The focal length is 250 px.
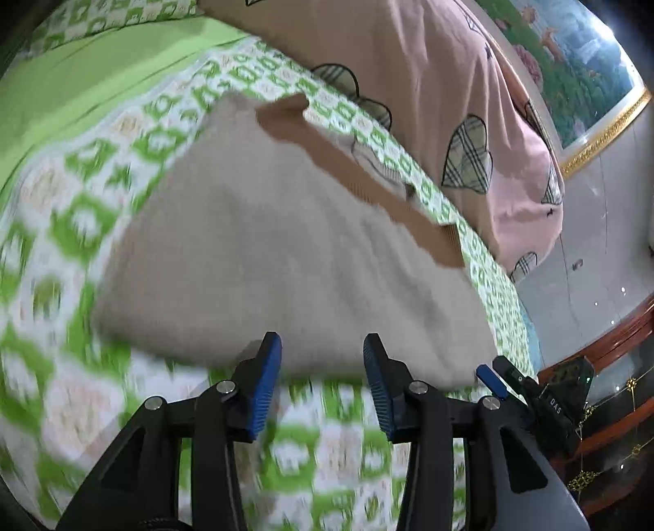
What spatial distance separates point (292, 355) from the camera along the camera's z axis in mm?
141

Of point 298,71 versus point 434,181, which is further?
point 434,181

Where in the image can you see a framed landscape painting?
(572, 74)

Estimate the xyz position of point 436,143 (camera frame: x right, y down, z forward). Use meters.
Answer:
(0.256, -0.291, 0.466)

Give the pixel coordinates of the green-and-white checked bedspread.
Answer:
(61, 245)

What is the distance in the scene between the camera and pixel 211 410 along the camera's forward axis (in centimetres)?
6.4

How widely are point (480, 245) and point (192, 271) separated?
0.76 meters

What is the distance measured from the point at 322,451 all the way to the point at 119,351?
5.06 inches

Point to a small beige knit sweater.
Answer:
[286,253]

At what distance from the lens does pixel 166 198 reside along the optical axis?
127mm

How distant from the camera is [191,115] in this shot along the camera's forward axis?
0.591 feet

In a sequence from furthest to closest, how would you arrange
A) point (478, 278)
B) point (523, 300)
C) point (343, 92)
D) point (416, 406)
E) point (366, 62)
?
1. point (523, 300)
2. point (478, 278)
3. point (343, 92)
4. point (366, 62)
5. point (416, 406)

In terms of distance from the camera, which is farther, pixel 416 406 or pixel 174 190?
pixel 174 190

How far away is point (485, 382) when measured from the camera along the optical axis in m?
0.25

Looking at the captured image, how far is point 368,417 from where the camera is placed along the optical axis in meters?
0.16

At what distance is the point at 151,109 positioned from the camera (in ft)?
0.51

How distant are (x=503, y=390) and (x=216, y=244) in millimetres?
356

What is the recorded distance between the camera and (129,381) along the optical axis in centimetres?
8.6

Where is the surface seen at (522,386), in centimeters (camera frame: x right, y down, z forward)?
(21.4, 12.0, 18.4)

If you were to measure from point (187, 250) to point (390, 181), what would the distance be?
1.074ft
